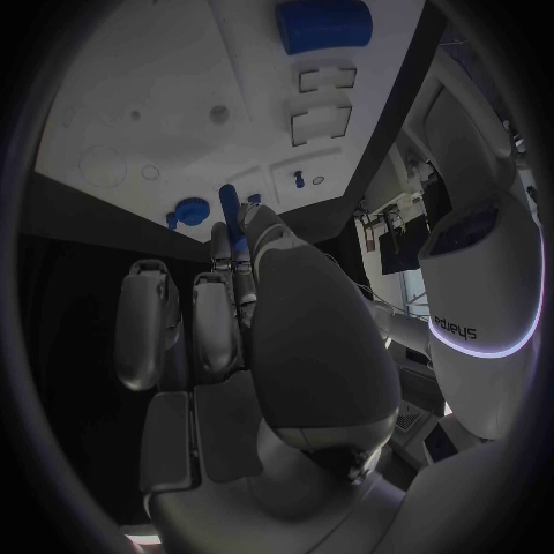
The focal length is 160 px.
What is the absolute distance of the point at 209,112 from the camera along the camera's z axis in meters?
0.100

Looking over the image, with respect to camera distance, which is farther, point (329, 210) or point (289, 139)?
point (329, 210)

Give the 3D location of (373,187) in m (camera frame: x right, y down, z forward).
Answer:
(0.870, -0.623, 1.101)

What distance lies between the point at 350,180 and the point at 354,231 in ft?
5.126

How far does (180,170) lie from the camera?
155 mm

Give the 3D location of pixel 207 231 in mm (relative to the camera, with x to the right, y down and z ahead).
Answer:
(-153, -85, 334)

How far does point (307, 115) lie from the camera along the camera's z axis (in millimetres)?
119

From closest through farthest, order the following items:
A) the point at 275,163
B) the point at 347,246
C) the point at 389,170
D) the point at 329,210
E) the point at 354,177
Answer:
the point at 275,163
the point at 354,177
the point at 329,210
the point at 389,170
the point at 347,246

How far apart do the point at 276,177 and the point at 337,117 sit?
0.392 feet

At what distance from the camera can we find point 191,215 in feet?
0.746

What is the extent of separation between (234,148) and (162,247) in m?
0.302

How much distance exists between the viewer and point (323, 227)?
0.555m

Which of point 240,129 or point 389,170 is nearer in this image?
point 240,129

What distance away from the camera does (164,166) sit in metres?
0.140

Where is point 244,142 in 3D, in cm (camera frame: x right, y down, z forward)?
(-3.4, -12.5, 15.3)

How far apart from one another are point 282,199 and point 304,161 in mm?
98

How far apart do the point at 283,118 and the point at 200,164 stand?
0.108m

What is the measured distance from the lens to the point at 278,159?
19.6 cm

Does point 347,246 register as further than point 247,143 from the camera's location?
Yes

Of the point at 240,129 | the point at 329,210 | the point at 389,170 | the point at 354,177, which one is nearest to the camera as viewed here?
the point at 240,129

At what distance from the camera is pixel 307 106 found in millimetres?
113

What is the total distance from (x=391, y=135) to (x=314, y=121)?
0.162m

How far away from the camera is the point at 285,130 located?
15.2 centimetres
